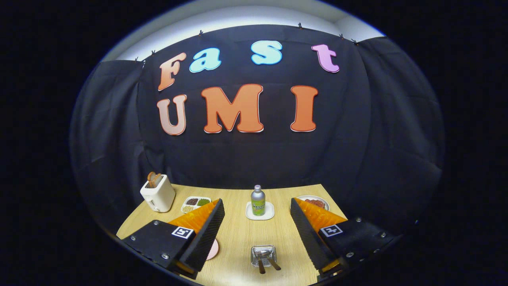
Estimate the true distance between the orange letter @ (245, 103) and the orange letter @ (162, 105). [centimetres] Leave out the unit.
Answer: 58.8
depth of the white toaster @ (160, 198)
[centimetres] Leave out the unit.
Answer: 44.5
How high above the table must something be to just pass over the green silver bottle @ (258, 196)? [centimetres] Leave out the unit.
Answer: 17.2
